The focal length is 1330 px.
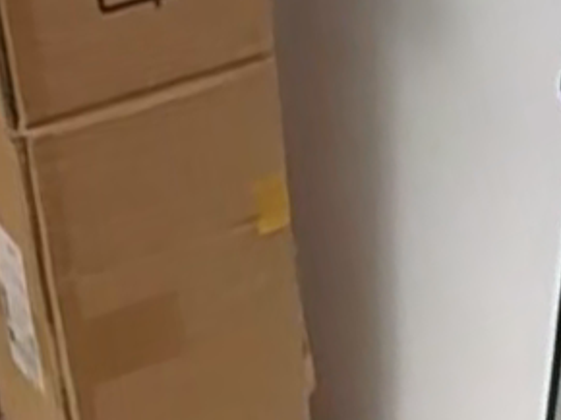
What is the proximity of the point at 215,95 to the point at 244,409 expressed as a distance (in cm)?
24.1

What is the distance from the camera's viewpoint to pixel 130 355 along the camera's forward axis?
920mm

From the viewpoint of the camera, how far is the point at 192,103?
90.6 cm

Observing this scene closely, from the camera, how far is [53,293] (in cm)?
91.1

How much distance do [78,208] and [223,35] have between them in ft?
0.51

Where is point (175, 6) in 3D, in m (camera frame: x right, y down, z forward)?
(-0.070, -0.134, 0.883)

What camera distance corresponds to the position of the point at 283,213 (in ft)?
3.15

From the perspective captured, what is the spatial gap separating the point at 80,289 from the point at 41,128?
4.70 inches

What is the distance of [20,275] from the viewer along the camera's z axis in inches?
37.56

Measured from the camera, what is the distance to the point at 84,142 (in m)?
0.88

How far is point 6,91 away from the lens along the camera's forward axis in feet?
2.86

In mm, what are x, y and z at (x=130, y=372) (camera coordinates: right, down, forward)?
(-106, 115, 928)

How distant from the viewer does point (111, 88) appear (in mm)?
875

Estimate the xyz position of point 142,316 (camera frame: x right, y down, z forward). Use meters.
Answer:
(-0.095, 0.073, 0.904)

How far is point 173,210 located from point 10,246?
0.12m

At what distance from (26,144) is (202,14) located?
15.0 cm

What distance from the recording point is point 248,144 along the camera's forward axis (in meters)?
0.93
